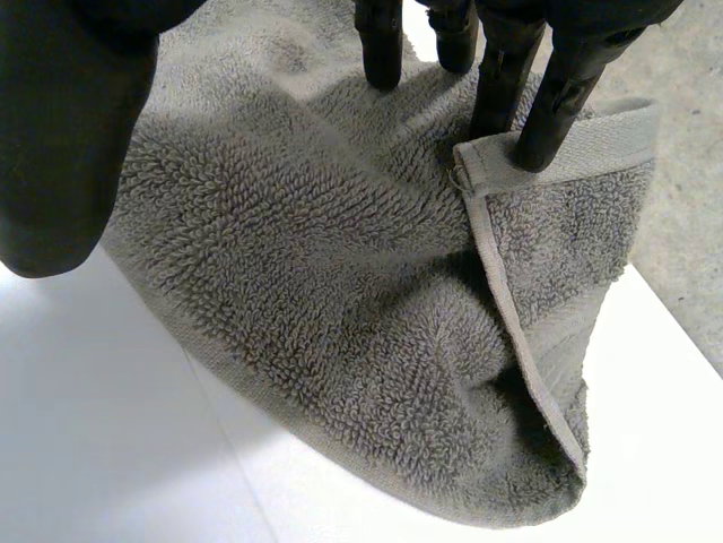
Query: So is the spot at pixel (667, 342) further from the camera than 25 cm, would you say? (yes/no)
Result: Yes.
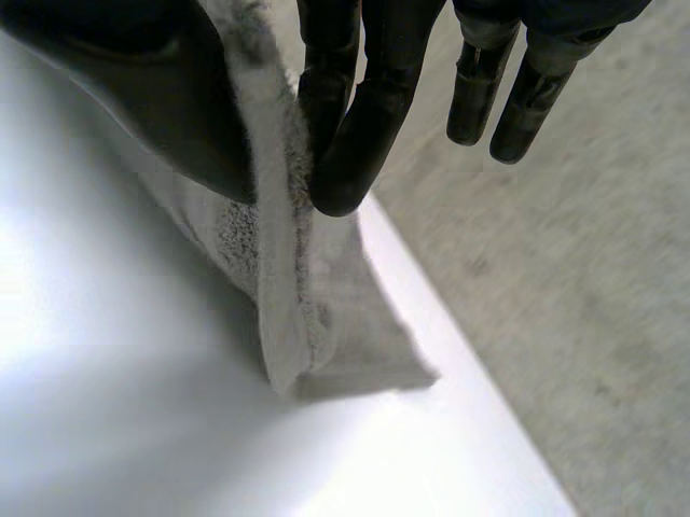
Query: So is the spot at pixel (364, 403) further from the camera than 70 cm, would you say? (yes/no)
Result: No.
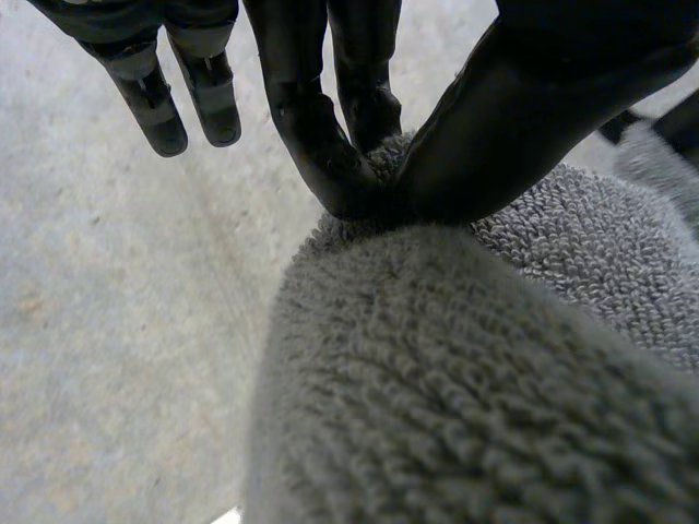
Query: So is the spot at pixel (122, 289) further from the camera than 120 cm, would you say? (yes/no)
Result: No.
